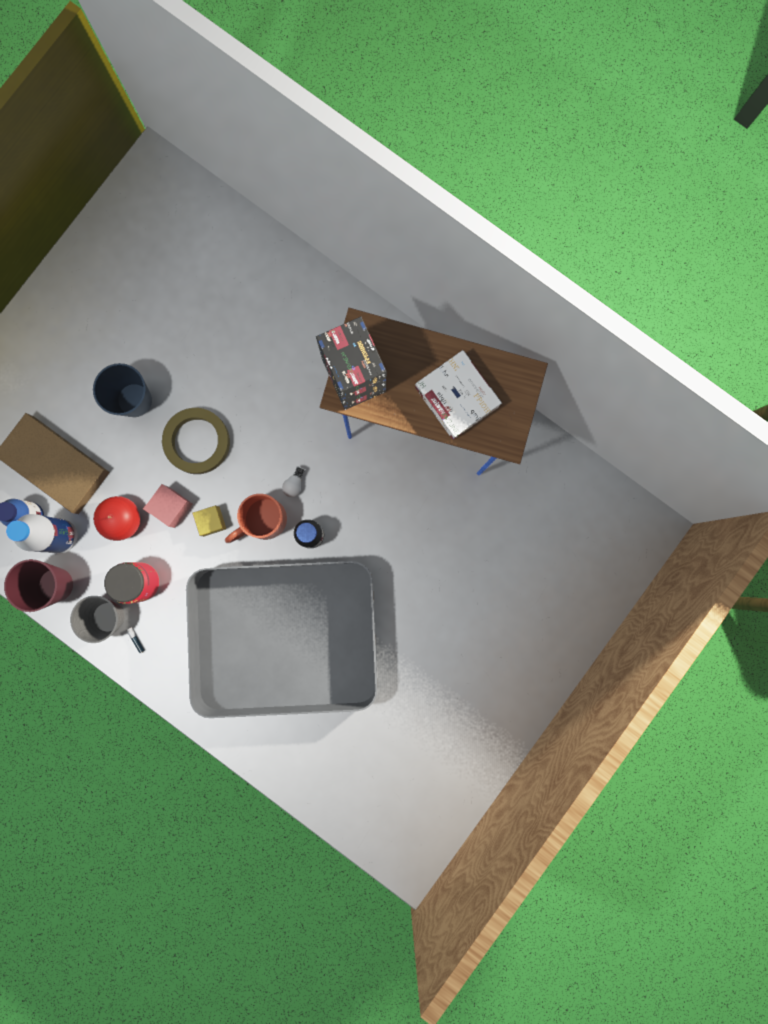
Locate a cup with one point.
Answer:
(96, 619)

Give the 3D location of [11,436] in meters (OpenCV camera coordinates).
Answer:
(-0.607, -0.123, 1.494)

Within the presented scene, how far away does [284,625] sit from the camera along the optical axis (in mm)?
1508

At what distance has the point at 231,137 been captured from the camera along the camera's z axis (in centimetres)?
132.3

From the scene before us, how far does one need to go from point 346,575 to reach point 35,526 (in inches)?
19.21

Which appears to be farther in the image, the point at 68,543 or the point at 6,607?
the point at 6,607

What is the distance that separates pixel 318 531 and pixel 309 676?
0.245 m

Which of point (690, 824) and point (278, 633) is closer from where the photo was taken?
point (278, 633)

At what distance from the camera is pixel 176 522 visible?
1503mm

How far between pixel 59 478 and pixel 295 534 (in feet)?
1.311

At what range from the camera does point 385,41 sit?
223.5 centimetres

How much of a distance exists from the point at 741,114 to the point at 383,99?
85.7 cm

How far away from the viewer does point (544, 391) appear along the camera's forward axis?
1.416 meters

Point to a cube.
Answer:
[168, 506]

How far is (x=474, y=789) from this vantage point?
1.494 m

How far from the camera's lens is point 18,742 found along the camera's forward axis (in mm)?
2118

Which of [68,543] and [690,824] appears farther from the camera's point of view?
[690,824]

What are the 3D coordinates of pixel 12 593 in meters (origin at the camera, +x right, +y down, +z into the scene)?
(-0.575, 0.126, 1.419)

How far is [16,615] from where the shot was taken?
2138 mm
